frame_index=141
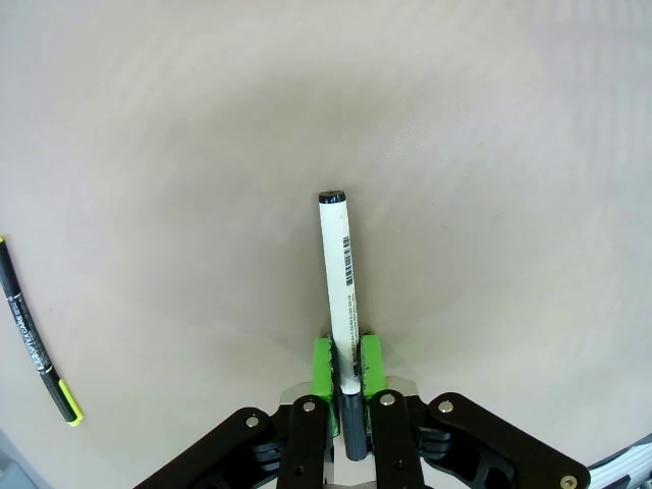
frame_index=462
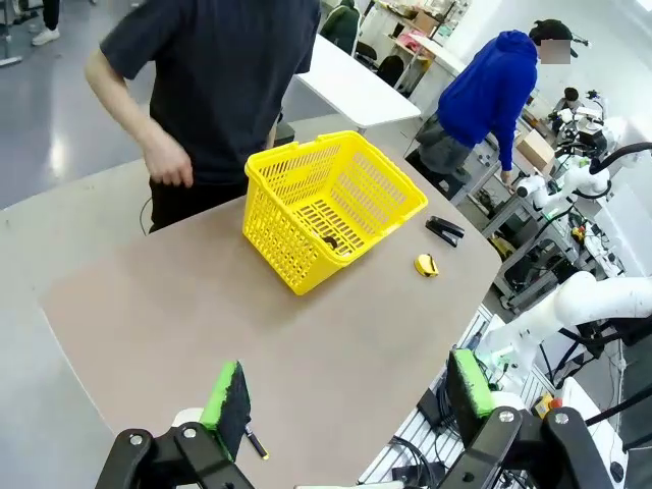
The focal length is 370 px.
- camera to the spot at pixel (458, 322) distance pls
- 898 mm
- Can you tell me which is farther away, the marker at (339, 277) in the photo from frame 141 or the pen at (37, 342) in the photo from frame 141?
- The pen
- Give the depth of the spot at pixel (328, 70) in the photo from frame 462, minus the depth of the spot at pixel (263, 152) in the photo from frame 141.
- 1427 mm
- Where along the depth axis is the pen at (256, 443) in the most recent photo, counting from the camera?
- 520 mm
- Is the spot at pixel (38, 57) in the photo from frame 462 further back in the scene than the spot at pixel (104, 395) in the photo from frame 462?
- Yes
